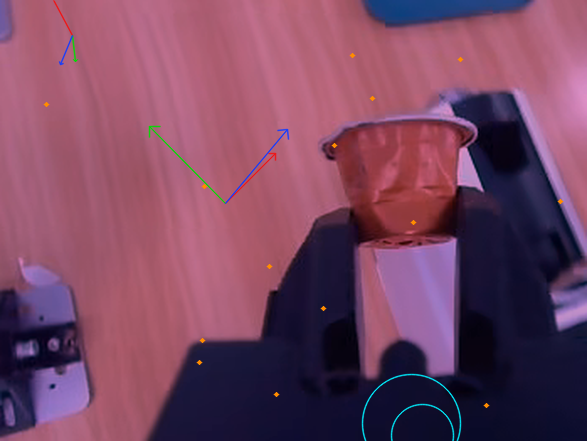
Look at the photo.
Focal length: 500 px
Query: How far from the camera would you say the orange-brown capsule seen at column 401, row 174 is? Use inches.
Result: 4.4
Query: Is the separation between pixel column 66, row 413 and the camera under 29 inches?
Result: yes
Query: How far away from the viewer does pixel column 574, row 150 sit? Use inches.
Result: 21.5
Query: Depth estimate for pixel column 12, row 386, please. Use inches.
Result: 17.3
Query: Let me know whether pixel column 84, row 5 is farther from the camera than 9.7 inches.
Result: yes
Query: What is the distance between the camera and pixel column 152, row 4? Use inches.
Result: 22.9
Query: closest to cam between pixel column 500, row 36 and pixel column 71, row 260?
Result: pixel column 71, row 260
